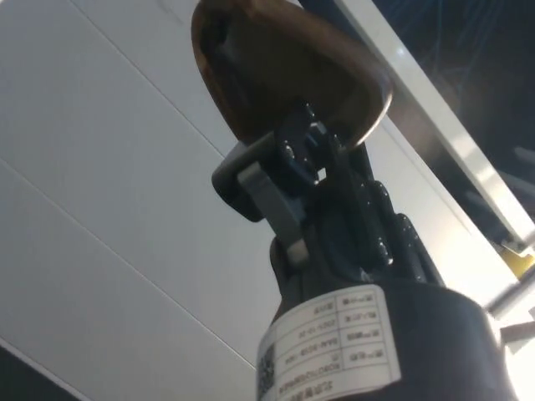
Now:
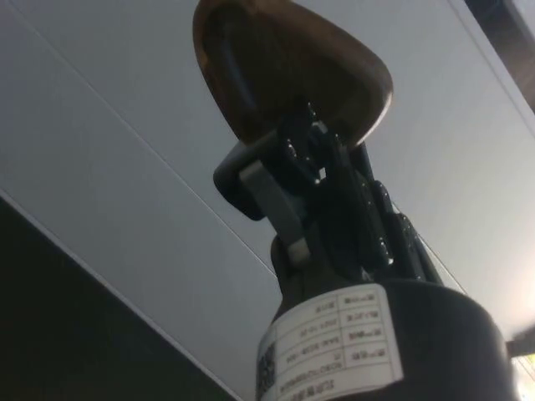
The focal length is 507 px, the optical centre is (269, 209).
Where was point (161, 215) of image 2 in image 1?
[88, 283]
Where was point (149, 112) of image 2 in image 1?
[68, 183]
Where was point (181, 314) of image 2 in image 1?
[116, 385]
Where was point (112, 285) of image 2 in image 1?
[40, 364]
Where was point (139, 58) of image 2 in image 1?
[55, 133]
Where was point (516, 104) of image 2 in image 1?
[401, 146]
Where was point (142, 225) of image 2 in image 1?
[68, 297]
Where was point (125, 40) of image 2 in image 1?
[41, 117]
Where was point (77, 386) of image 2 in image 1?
out of view
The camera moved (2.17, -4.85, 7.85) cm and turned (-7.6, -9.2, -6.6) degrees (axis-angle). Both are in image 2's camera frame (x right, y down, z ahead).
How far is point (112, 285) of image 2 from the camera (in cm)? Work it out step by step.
In image 1: (40, 364)
Lens distortion: small
Without the rotation = (40, 364) rotated by (7.6, 9.2, 6.6) degrees = (126, 266)
Shift in y = 266 - 285 = -19 px
Pixels from centre = 266 - 209 = 57 px
Depth = (focal length * move down - pixels from centre * move ahead) / shift = (507 * (-4.85) - 57 * 7.85) / (-19) = (-2458.95 - 447.45) / (-19) = -2906.4 / (-19) = 153.0 cm
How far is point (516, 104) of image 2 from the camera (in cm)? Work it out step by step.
In image 1: (401, 146)
Lens distortion: small
Without the rotation = (401, 146) rotated by (7.6, 9.2, 6.6) degrees = (508, 92)
Shift in y = 92 - 104 = -12 px
Pixels from centre = 92 - 209 = -117 px
Depth = (focal length * move down - pixels from centre * move ahead) / shift = (507 * (-4.85) - (-117) * 7.85) / (-12) = (-2458.95 - (-918.45)) / (-12) = -1540.5 / (-12) = 128.4 cm
